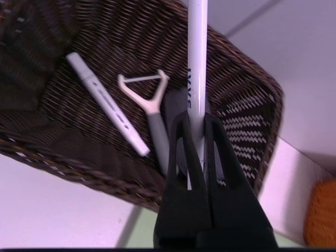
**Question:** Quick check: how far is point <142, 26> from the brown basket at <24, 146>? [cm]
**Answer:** 18.7

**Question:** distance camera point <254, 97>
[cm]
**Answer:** 30.6

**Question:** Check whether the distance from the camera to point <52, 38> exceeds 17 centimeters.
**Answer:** Yes

